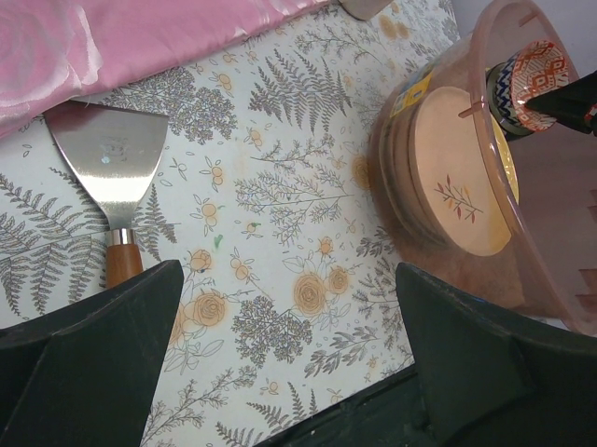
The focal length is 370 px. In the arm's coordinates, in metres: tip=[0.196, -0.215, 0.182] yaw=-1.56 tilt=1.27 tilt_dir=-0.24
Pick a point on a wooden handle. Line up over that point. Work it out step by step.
Wooden handle: pixel (122, 264)
Going straight down, the gripper lands at: (152, 301)
Gap right in the picture ≈ -0.030 m
Gap up in the picture ≈ 0.021 m
Picture right, in the arm's axes = (cos(yaw), sin(yaw)) = (cos(-1.56), sin(-1.56)) = (0.011, -1.000)
Picture up, in the arm's axes = (-sin(yaw), cos(yaw)) = (1.000, 0.011)
Move = gap right · picture right + gap up · picture up = -0.030 · (0.011, -1.000) + 0.021 · (1.000, 0.011) = (0.021, 0.030) m
Goal = tip + move = (0.196, -0.215) + (0.021, 0.030) = (0.217, -0.185) m
Distance to move = √(0.021² + 0.030²) = 0.037 m
Lined up before the move (within 0.02 m)? 0.037 ≥ 0.02, so no
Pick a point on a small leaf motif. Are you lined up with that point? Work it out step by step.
Small leaf motif: pixel (458, 196)
Going straight down, the gripper lands at: (152, 301)
Gap right in the picture ≈ 0.302 m
Gap up in the picture ≈ 0.134 m
Picture right, in the arm's axes = (cos(yaw), sin(yaw)) = (cos(-1.56), sin(-1.56)) = (0.011, -1.000)
Picture up, in the arm's axes = (-sin(yaw), cos(yaw)) = (1.000, 0.011)
Move = gap right · picture right + gap up · picture up = 0.302 · (0.011, -1.000) + 0.134 · (1.000, 0.011) = (0.137, -0.301) m
Goal = tip + move = (0.196, -0.215) + (0.137, -0.301) = (0.333, -0.516) m
Distance to move = √(0.137² + (-0.301)²) = 0.331 m
Lined up (within 0.02 m)? 0.331 ≥ 0.02, so no
